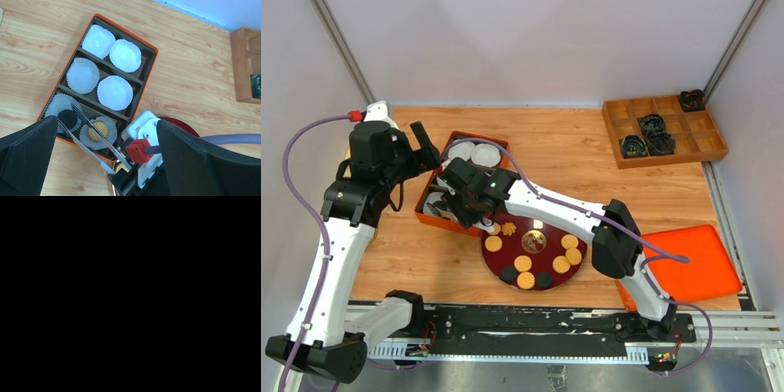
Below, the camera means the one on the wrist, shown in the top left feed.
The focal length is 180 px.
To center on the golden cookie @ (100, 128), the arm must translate left.
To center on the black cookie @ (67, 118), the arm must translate left.
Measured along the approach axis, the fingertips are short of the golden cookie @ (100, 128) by 0.146 m.
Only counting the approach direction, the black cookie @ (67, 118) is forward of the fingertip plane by 0.153 m.
